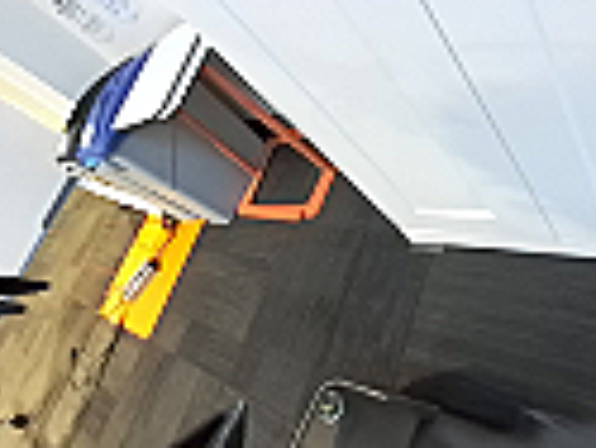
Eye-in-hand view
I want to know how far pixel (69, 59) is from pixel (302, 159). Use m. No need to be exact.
1.1
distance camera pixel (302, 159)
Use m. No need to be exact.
1.7
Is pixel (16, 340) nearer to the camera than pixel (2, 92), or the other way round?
pixel (2, 92)
